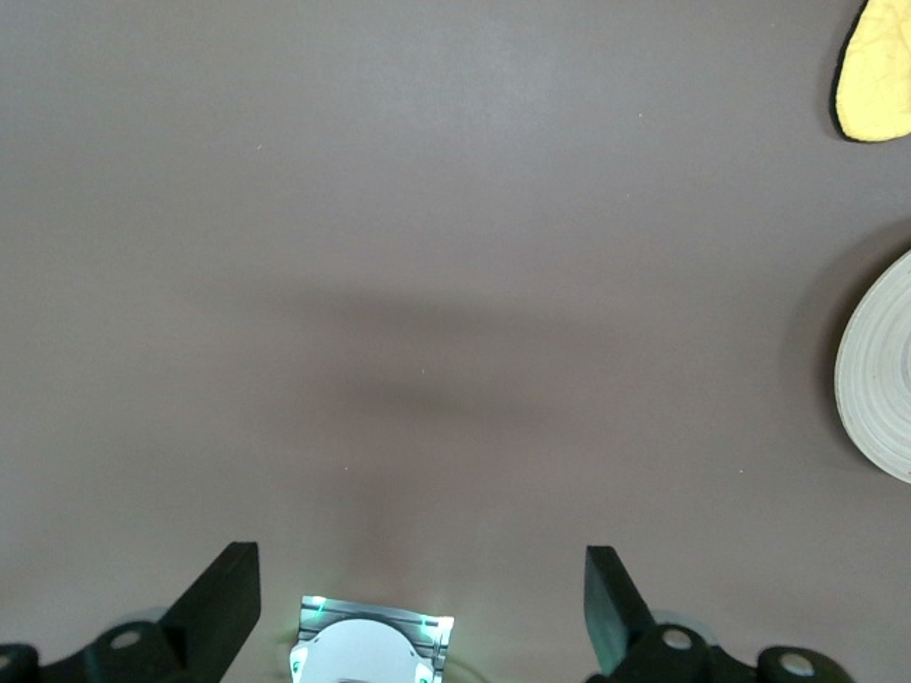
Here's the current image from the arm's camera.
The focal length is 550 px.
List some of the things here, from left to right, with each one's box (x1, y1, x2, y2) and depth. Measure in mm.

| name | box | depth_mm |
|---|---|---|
| yellow cloth | [836, 0, 911, 141] | 499 |
| white round coaster | [836, 252, 911, 482] | 573 |

